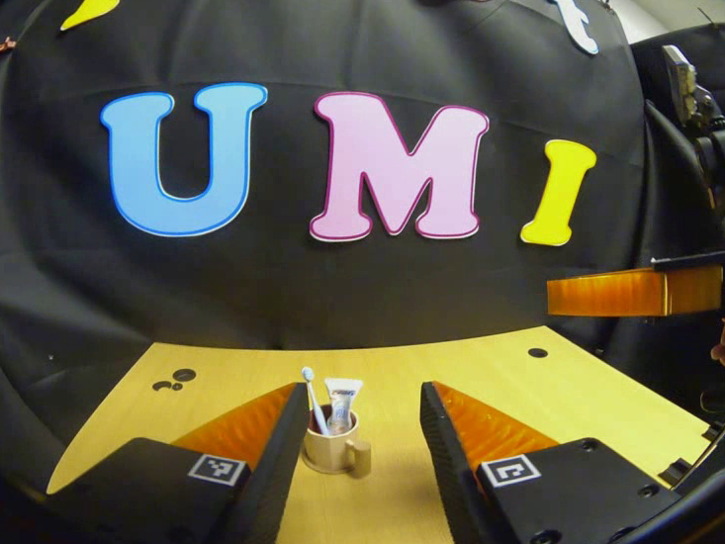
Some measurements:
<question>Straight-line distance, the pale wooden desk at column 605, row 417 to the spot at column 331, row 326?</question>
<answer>Just about 25.8 inches.</answer>
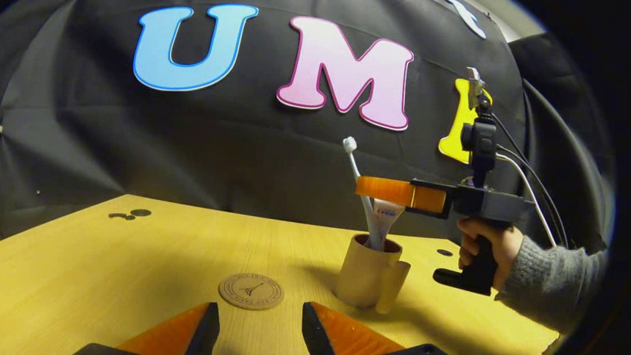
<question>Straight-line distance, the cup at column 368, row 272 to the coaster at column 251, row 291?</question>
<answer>Just about 6.7 inches.</answer>
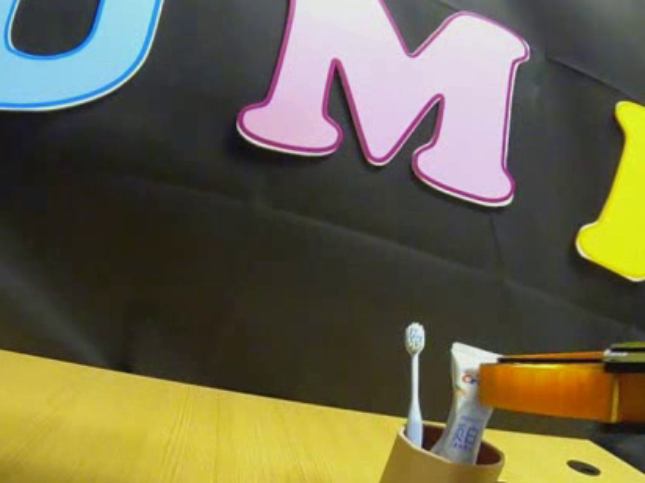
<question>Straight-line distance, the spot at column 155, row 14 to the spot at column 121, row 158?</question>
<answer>Just about 7.9 inches.</answer>
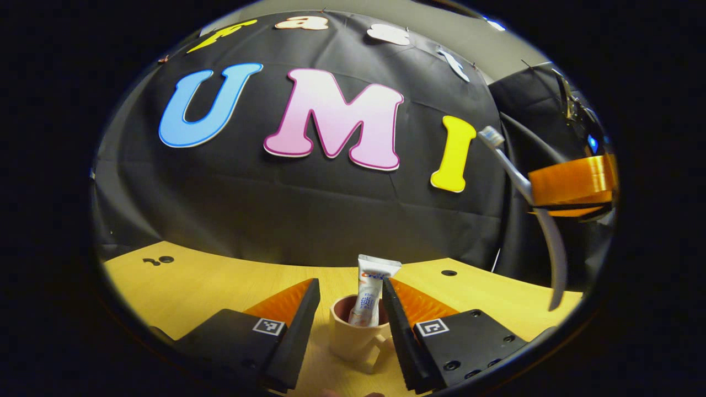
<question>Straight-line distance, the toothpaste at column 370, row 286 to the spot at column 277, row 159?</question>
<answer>Just about 14.3 inches.</answer>
